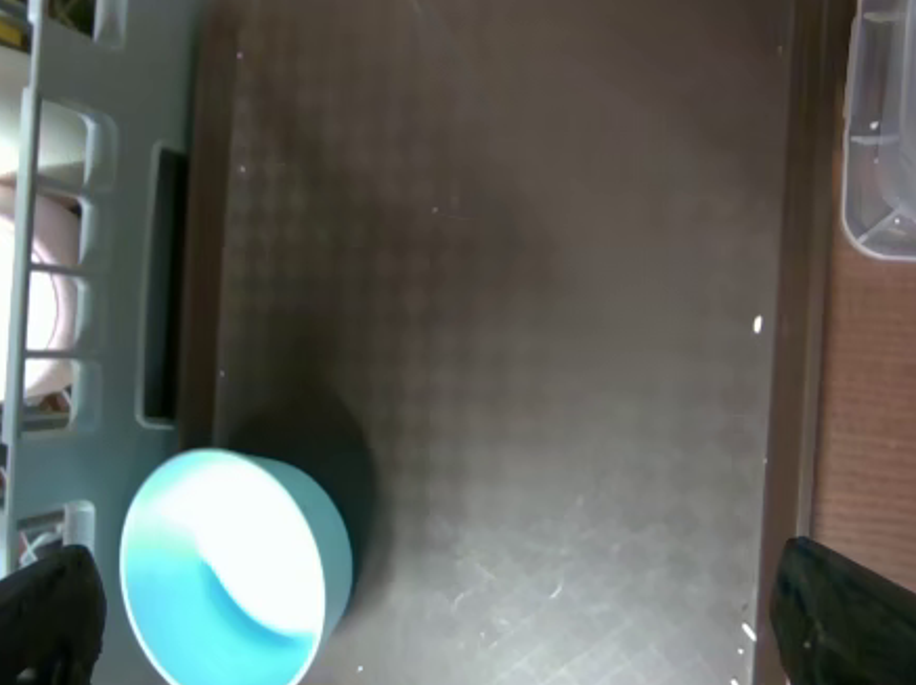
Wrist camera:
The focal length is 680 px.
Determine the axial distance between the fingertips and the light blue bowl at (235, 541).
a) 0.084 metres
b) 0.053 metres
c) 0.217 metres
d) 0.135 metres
c
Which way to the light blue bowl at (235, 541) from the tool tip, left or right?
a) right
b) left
b
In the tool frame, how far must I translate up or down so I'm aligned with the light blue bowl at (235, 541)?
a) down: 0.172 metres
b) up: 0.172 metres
a
